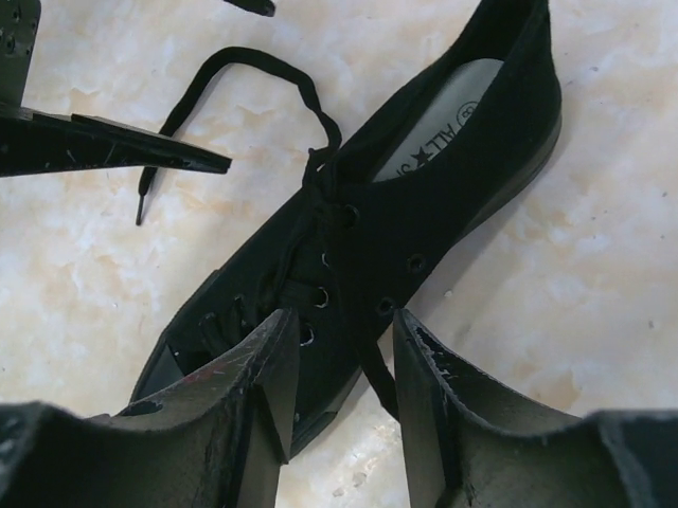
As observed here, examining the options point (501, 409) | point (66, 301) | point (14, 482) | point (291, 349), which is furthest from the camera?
point (66, 301)

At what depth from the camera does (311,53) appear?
267 millimetres

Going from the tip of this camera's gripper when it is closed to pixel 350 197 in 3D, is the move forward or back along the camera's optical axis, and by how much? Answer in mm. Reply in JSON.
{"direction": "forward", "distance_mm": 21}

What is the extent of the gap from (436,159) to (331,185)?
0.130 ft

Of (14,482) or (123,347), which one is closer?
(14,482)

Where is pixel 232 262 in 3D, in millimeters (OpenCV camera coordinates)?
(-50, 4, 217)

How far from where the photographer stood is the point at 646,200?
0.19 m

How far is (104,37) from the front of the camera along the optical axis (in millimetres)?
340

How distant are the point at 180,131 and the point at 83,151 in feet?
0.50

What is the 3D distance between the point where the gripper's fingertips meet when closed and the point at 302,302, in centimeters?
3.6

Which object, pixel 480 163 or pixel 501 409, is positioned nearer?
pixel 501 409

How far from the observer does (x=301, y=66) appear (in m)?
0.27

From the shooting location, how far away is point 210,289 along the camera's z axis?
218 millimetres

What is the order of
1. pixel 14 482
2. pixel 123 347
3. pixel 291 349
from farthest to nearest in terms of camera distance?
pixel 123 347
pixel 291 349
pixel 14 482

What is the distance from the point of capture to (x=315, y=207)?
0.560ft

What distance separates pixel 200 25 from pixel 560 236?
261 millimetres

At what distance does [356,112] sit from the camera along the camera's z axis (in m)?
0.25

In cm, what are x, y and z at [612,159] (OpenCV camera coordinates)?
(11.9, -4.1, 19.4)

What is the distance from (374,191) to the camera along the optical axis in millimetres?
168

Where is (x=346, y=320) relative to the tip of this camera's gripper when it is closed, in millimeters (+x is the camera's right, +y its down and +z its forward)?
(2, 4, 29)

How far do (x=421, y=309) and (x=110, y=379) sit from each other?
0.19 meters

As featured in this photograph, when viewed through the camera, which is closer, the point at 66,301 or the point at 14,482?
the point at 14,482

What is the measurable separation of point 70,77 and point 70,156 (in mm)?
252

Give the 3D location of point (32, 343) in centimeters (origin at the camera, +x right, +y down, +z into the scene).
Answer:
(-19.8, 5.8, 29.9)

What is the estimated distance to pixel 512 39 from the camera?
154 mm

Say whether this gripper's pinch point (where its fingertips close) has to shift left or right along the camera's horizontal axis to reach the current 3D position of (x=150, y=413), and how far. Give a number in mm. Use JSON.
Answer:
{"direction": "left", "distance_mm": 30}

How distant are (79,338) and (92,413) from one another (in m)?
0.05
